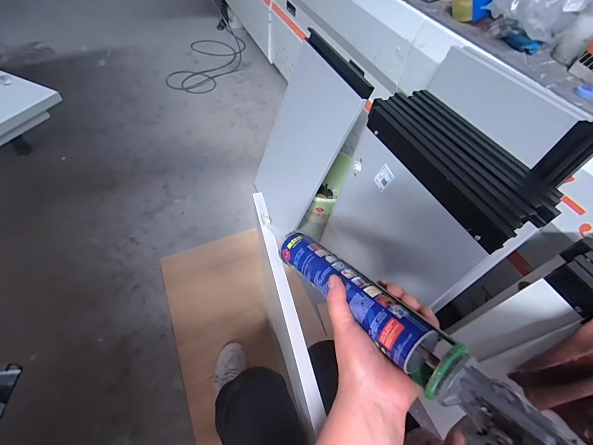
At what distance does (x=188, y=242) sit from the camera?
1.290 metres

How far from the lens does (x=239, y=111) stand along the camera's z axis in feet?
6.249

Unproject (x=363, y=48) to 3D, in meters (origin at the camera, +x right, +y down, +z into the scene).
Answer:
(0.241, -0.619, 1.062)

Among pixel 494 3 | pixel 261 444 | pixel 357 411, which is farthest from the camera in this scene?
pixel 494 3

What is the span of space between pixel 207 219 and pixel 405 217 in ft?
3.146

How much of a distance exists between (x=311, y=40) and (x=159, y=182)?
0.968m

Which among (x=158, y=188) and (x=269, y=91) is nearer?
(x=158, y=188)

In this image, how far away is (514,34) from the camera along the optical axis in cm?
69.1

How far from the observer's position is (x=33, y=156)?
157.7 centimetres

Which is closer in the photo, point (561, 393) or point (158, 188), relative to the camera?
point (561, 393)

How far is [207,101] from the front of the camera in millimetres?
1970

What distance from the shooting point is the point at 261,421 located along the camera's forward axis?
1.501 ft

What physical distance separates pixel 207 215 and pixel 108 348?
632mm

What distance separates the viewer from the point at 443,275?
64.9 centimetres

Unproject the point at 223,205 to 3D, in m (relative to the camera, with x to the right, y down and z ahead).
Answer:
(-0.349, -0.081, 1.419)

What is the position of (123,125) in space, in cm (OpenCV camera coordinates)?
(-104.6, -58.5, 180.4)

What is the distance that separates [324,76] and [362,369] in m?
0.914

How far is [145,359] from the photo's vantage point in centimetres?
97.8

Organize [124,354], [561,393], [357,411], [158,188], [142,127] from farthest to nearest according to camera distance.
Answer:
[142,127] > [158,188] > [124,354] > [561,393] > [357,411]

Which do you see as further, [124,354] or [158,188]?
[158,188]

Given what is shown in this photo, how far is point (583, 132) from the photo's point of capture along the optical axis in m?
0.517

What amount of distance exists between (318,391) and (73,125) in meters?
2.095

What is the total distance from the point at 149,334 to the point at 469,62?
1.215m
